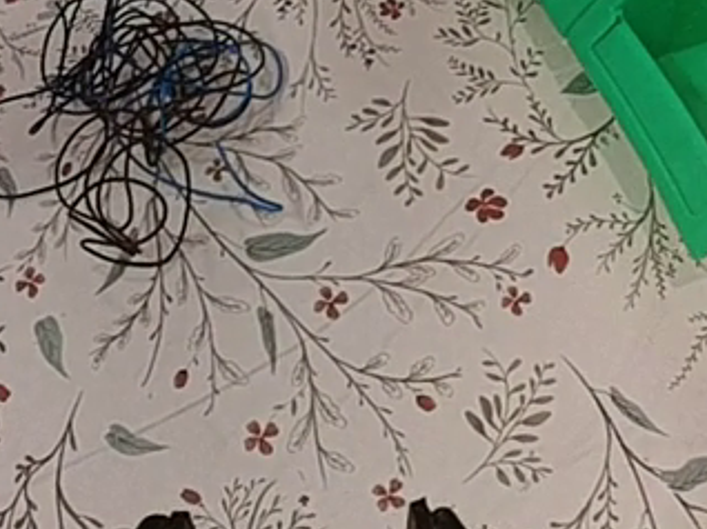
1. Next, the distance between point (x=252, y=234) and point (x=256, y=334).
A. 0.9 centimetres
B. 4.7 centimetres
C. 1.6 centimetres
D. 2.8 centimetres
B. 4.7 centimetres
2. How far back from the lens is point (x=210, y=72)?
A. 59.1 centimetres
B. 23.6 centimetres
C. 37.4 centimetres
C. 37.4 centimetres
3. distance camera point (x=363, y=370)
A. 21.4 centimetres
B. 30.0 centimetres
B. 30.0 centimetres
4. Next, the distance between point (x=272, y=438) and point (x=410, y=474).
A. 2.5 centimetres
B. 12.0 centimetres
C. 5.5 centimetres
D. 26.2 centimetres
C. 5.5 centimetres
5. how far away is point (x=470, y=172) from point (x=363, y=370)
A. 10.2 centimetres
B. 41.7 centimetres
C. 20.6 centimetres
A. 10.2 centimetres
